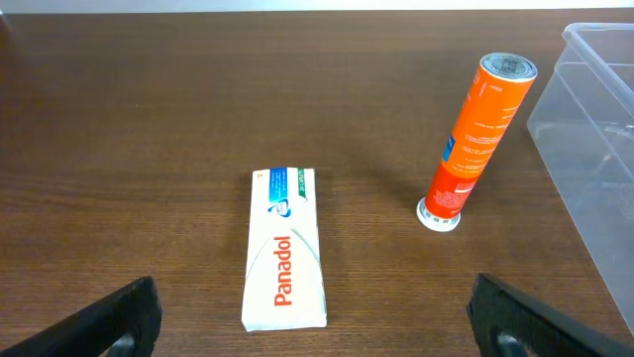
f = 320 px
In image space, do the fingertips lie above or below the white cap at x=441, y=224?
below
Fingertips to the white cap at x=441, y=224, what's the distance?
190 millimetres
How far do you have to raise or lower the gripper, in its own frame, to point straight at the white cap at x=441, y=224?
down by 74 millimetres
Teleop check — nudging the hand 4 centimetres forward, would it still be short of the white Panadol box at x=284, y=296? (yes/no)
yes
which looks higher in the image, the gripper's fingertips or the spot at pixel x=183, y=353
the gripper's fingertips
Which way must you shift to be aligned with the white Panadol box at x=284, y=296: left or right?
left
